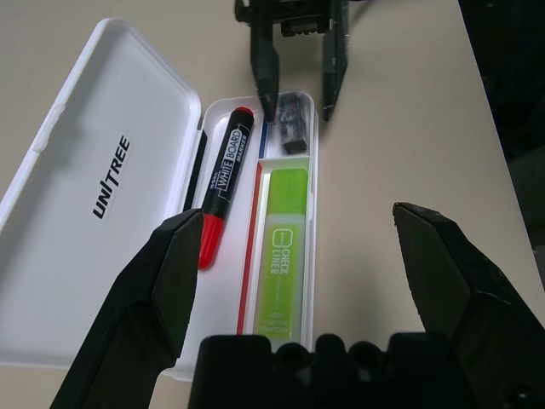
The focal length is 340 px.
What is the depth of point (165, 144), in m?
0.23
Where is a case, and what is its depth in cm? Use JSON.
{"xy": [122, 121], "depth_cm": 20.1}
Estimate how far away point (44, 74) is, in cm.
35.7
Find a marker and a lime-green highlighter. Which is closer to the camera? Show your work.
Marker: pixel (222, 185), depth: about 22.1 cm
Lime-green highlighter: pixel (278, 307), depth: about 17.9 cm
Comparison: 17.9 < 22.1
Closer: lime-green highlighter
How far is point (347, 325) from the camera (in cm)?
17.9
